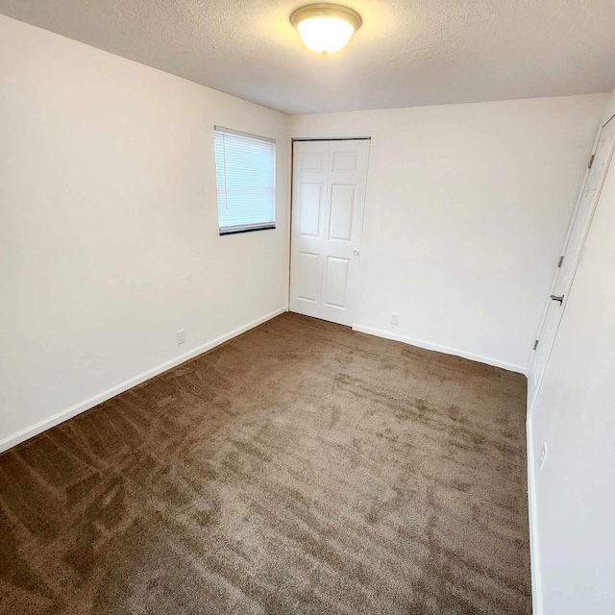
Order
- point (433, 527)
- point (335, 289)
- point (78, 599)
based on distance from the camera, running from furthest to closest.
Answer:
1. point (335, 289)
2. point (433, 527)
3. point (78, 599)

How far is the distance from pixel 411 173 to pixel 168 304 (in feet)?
8.22

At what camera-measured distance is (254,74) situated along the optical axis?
220 centimetres

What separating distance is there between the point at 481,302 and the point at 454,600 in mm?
2372

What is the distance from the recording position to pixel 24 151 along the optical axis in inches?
67.6

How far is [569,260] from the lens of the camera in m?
2.28

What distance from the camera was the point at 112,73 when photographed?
1989mm

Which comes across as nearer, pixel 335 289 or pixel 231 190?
pixel 231 190

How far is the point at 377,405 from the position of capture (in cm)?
248

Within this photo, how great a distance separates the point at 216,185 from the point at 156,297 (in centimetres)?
111

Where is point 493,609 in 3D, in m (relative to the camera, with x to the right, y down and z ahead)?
(0.73, 1.19, 1.27)

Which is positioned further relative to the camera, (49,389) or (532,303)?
(532,303)

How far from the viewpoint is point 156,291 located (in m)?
2.57

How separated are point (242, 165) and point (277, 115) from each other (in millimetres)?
753

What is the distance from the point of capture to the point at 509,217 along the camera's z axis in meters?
2.73

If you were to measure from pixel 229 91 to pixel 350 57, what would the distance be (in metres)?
1.29

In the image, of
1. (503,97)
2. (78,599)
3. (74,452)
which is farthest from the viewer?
(503,97)

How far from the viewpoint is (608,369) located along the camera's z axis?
1098 mm

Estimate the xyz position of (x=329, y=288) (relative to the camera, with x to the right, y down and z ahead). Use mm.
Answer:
(261, -227, 3906)

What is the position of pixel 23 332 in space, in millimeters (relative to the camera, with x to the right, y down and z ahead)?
(-1654, 148, 1882)

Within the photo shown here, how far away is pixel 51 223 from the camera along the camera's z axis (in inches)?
74.0

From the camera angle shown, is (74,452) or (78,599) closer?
(78,599)

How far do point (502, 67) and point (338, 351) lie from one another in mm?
2454
